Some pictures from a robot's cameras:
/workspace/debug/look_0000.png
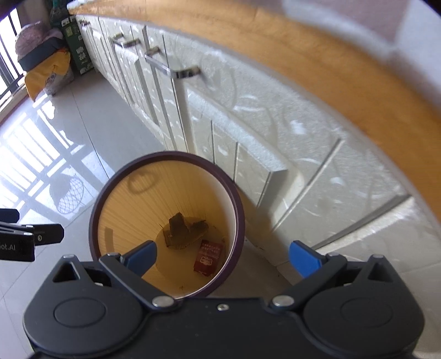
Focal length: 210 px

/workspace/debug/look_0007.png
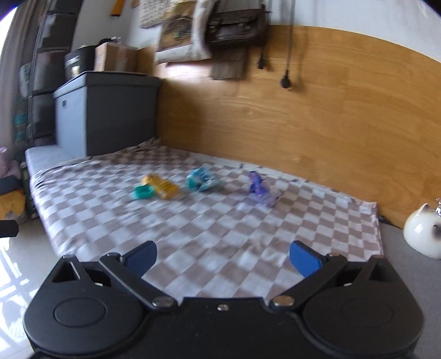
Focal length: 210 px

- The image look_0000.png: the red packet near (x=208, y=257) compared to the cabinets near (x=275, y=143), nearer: The cabinets
